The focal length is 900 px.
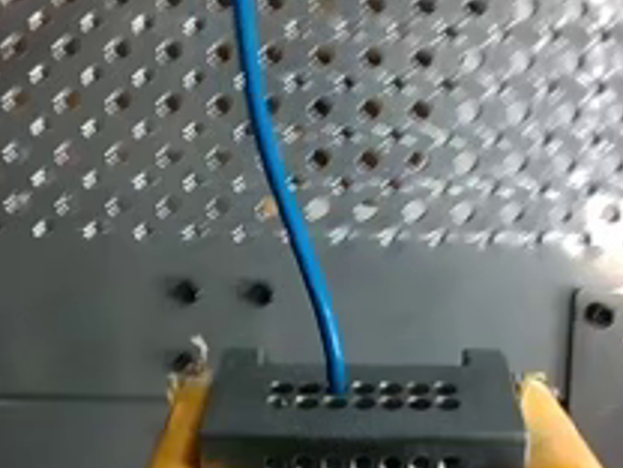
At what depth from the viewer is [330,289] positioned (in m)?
0.370

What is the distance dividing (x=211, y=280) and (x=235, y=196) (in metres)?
0.036

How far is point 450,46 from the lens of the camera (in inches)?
14.21

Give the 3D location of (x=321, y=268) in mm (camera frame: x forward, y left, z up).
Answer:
(369, -4, -14)

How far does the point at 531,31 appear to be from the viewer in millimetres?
360

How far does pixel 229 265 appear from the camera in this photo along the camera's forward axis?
1.213 ft

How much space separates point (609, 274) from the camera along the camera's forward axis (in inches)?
14.48

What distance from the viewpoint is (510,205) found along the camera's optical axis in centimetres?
36.8

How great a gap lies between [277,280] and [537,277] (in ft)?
0.353

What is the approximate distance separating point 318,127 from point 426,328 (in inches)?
3.68

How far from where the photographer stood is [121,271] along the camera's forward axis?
37.1cm

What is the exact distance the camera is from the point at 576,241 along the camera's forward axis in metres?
0.368

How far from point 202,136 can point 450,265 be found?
11.3 cm

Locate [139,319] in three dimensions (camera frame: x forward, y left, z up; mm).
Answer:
(372, 71, -35)
